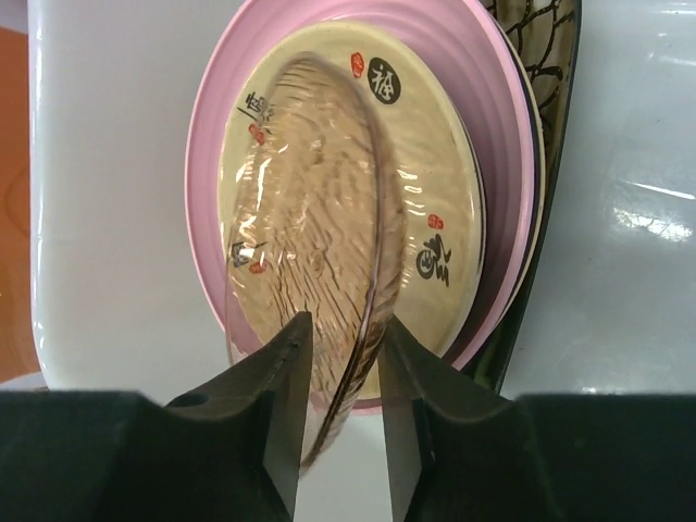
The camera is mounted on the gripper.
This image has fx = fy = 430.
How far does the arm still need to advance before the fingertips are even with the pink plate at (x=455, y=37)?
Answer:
Roughly 3 inches.
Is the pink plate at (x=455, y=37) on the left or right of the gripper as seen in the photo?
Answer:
The answer is right.
